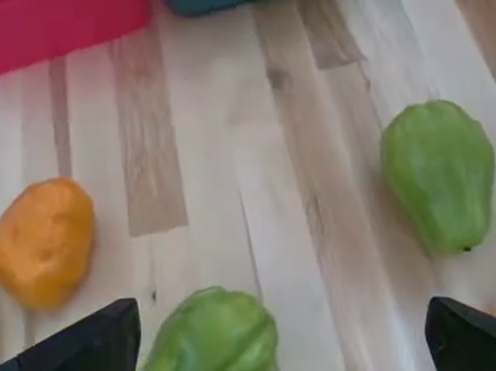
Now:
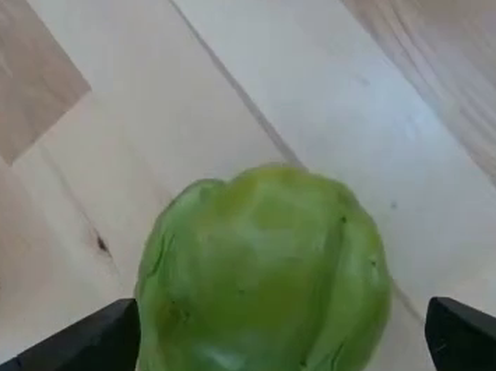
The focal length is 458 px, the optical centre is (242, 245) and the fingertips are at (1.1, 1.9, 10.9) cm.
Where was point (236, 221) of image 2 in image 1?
[224, 307]
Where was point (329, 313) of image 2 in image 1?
[241, 357]
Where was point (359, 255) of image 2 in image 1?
[264, 343]
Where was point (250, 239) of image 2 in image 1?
[225, 316]
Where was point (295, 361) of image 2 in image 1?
[219, 369]
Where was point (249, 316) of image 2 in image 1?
[210, 344]
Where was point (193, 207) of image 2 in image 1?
[208, 296]
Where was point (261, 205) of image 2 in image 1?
[236, 306]
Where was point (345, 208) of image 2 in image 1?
[266, 324]
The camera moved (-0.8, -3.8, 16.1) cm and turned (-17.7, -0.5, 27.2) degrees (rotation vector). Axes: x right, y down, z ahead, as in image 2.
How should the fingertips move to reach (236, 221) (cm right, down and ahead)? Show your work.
In image 1: (224, 307)
Lens distortion: small
Corrected for the turn = (224, 307) rotated by (17.7, 0.5, -27.2) degrees = (225, 170)
Disparity in y = 170 - 221 = -51 px
Pixels from centre = 170 - 245 = -75 px
Depth = (focal length × move down - pixels from centre × move ahead) / disparity = (458 × (-3.8) - (-75) × 16.1) / (-51) = (-1740.4 - (-1207.5)) / (-51) = -532.9 / (-51) = 10.4 cm
Right of the camera = (x - centre x) × depth / focal length = (236 - 242) × 10.4 / 458 = -0.1 cm
Down from the camera = (y - centre y) × depth / focal length = (221 - 245) × 10.4 / 458 = -0.5 cm
Offset = (right, down, depth) - fingertips = (-0.1, -0.5, 10.4) - (1.1, 1.9, 10.9) = (-1.2, -2.4, -0.5) cm
Between the fingers? no
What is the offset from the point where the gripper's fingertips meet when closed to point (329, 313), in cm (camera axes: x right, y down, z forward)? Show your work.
In image 1: (241, 357)
Lens distortion: small
Corrected for the turn = (241, 357) rotated by (17.7, 0.5, -27.2) degrees = (262, 206)
Disparity in y = 206 - 313 = -107 px
Pixels from centre = 206 - 245 = -39 px
Depth = (focal length × move down - pixels from centre × move ahead) / disparity = (458 × (-3.8) - (-39) × 16.1) / (-107) = (-1740.4 - (-627.9)) / (-107) = -1112.5 / (-107) = 10.4 cm
Right of the camera = (x - centre x) × depth / focal length = (329 - 242) × 10.4 / 458 = 2.0 cm
Down from the camera = (y - centre y) × depth / focal length = (313 - 245) × 10.4 / 458 = 1.5 cm
Offset = (right, down, depth) - fingertips = (2.0, 1.5, 10.4) - (1.1, 1.9, 10.9) = (0.9, -0.4, -0.5) cm
Between the fingers? yes
